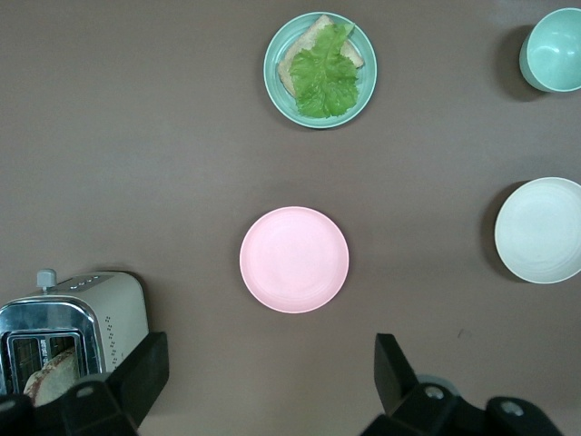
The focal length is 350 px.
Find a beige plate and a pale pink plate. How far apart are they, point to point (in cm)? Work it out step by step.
Beige plate: pixel (542, 230), depth ≈ 66.2 cm
Pale pink plate: pixel (295, 259), depth ≈ 66.4 cm
Offset in the image plane ≈ 47.2 cm
Depth offset = 66.4 − 66.2 = 0.2 cm
Total distance = √(offset in the image plane² + depth offset²) = √(47.2² + 0.2²) = 47.2 cm
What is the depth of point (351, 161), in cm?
65.7
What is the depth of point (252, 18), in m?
0.632
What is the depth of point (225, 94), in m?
0.642
